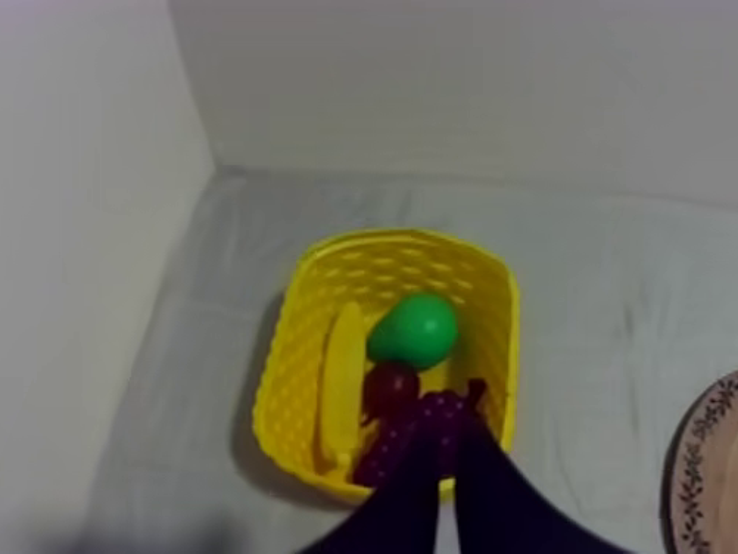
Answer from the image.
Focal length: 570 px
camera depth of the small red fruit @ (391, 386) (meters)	0.483
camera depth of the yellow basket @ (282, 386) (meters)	0.432
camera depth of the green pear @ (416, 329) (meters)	0.495
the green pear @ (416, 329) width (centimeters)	7.8
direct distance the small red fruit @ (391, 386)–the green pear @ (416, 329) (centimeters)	5.4
